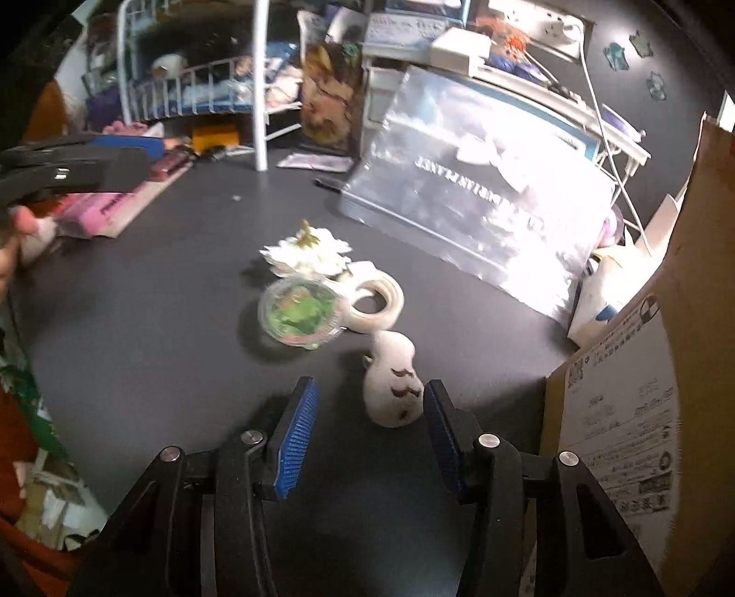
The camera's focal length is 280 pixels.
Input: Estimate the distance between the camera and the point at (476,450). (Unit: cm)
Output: approximately 7.3 cm
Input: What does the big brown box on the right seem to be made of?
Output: It seems to be made of cardboard.
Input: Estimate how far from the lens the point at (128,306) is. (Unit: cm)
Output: approximately 15.5 cm
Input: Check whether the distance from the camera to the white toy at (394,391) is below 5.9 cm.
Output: no
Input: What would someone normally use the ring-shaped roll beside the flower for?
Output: Sticking things together
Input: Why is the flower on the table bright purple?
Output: It isn't purple; it's white.
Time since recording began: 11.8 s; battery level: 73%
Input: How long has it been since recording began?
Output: It has been 11.8 seconds since recording began.
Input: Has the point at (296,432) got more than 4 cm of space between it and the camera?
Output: yes
